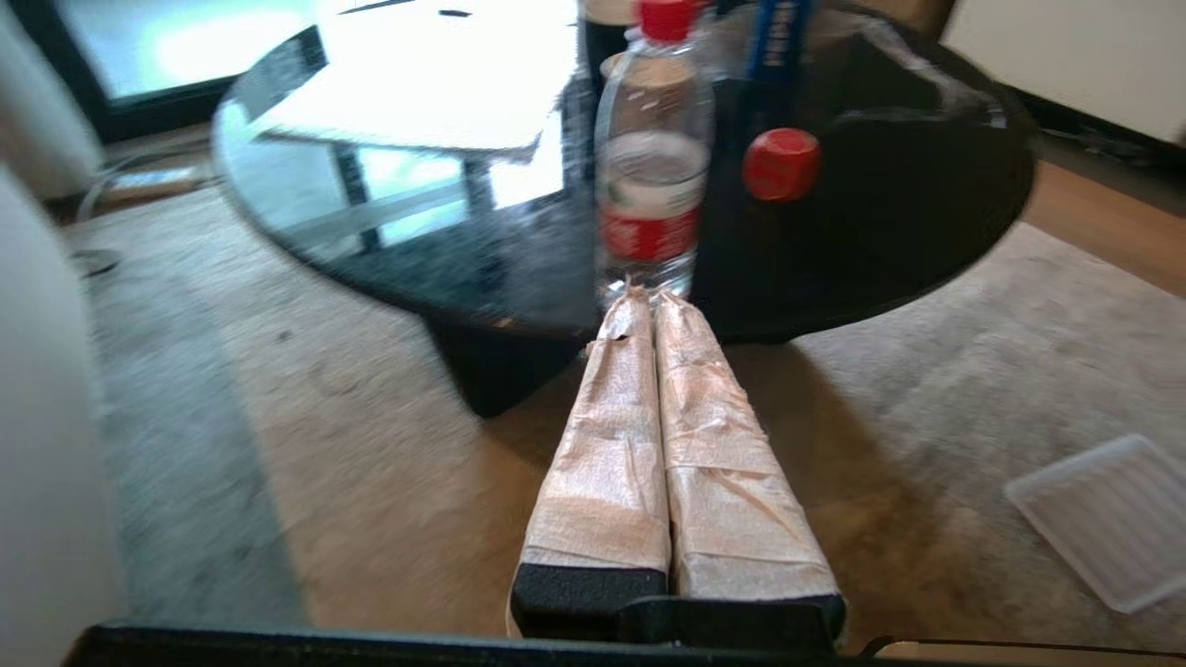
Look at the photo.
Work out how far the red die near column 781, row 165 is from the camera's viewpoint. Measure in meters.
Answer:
0.528 m
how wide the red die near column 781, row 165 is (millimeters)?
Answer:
67 mm
